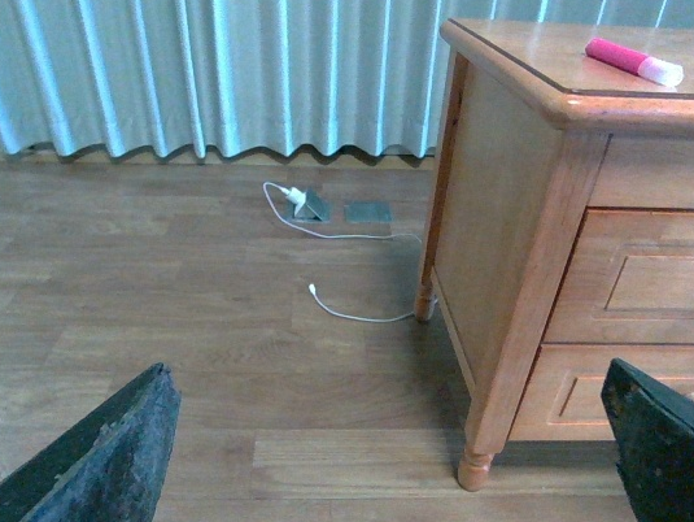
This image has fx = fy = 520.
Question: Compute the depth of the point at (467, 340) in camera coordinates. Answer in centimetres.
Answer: I'd say 68.5 centimetres.

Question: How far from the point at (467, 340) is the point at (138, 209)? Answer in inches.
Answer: ~39.0 inches

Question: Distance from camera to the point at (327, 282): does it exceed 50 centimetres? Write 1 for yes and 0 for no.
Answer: 1

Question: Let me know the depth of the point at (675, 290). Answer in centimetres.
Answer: About 49.3 centimetres from the camera.

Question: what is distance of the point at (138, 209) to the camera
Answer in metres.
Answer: The point at (138, 209) sits about 1.339 metres away.

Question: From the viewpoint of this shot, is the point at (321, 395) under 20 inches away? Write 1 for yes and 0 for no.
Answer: 0

